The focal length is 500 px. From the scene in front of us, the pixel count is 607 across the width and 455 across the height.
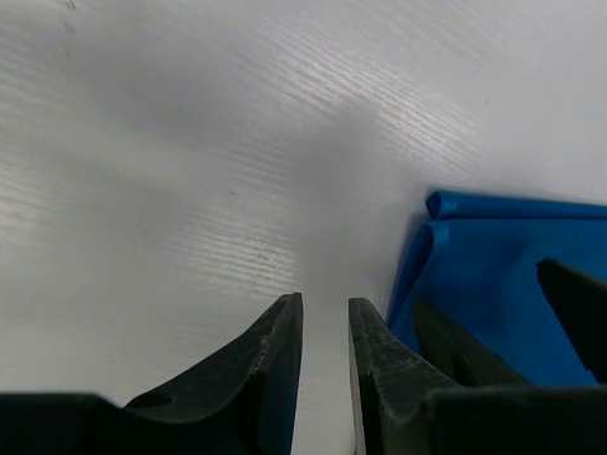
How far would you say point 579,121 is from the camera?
26.6 cm

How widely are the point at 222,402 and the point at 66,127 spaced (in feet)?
0.492

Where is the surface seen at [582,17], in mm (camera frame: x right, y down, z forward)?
(141, -106, 242)

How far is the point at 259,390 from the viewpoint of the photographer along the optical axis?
0.078 meters

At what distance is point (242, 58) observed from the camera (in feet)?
0.648

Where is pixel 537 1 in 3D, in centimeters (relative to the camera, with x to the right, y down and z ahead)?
(11.2, -10.7, 23.1)

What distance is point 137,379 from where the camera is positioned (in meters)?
0.231

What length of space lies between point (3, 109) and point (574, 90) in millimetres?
262

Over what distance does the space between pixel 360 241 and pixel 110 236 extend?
4.46 inches

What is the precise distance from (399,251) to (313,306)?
53 millimetres

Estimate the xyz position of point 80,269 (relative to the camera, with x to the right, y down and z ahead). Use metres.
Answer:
(-0.089, 0.017, 0.205)

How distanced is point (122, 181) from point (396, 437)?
0.180 metres

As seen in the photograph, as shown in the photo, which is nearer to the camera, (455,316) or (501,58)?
(501,58)

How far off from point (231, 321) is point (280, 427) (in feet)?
0.478

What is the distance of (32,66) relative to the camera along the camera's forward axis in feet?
0.580

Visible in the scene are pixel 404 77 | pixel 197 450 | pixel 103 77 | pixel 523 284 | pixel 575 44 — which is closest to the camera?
pixel 197 450

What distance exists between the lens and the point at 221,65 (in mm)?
196

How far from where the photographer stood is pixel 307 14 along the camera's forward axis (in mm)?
200

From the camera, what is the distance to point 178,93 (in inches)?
7.66

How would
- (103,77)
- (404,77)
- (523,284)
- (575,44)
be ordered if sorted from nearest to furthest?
(103,77) → (404,77) → (575,44) → (523,284)

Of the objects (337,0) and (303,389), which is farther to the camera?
(303,389)

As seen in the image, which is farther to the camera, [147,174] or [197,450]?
[147,174]

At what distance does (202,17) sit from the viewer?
7.40 inches
